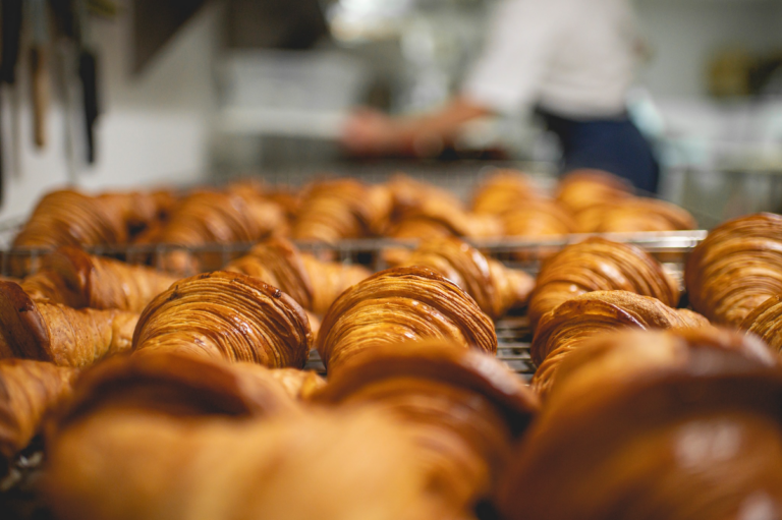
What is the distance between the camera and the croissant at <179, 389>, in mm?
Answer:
roughly 344 millimeters
